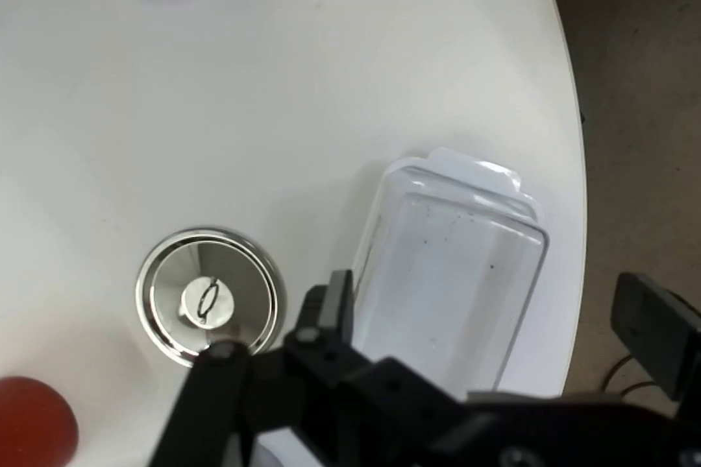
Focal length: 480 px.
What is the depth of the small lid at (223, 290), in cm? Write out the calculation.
Actual span: about 10.1 cm
Edge pixels: (137, 308), (280, 279)
Apparent span = sqrt((280 - 137)^2 + (308 - 279)^2) = 146 px
Distance = focal length * actual span / apparent span = 480 * 10.1 / 146 = 33.2 cm
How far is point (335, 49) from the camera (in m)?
0.29
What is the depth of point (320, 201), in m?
0.31
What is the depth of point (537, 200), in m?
0.30
